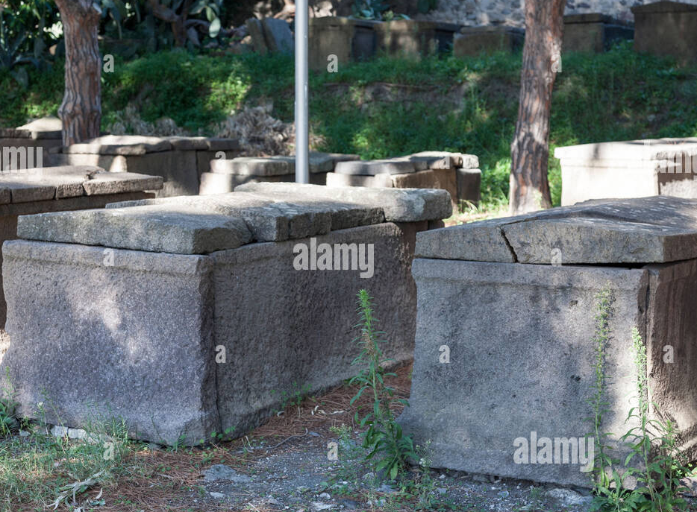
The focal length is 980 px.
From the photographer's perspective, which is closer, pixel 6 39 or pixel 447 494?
pixel 447 494

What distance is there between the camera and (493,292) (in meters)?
3.55

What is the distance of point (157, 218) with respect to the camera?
3.97 meters

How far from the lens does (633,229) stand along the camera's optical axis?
11.0 feet

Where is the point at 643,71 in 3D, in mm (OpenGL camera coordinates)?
(3952, 2475, -13344)

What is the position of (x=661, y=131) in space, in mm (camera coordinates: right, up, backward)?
(3968, 1577, -12607)

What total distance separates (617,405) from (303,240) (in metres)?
1.64

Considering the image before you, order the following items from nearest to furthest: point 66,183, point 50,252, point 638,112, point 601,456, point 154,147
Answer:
1. point 601,456
2. point 50,252
3. point 66,183
4. point 154,147
5. point 638,112

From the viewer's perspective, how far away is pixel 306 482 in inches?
144

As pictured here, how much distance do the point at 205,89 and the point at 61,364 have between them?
11626 millimetres

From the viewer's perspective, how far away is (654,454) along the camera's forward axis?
3288 mm

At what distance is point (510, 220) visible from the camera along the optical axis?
11.9 feet

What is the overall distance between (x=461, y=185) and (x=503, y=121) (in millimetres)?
3459

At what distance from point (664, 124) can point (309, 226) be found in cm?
944

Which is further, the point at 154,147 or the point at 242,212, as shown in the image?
the point at 154,147

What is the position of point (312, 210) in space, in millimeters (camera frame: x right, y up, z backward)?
(-165, 206, -4474)

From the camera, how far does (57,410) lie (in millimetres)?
4128

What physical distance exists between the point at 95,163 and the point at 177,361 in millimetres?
5580

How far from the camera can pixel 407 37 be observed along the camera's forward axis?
15.6 metres

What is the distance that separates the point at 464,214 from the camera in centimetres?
1019

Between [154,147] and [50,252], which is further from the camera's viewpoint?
[154,147]

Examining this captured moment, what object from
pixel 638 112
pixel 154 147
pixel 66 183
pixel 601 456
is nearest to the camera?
pixel 601 456

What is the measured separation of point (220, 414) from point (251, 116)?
441 inches
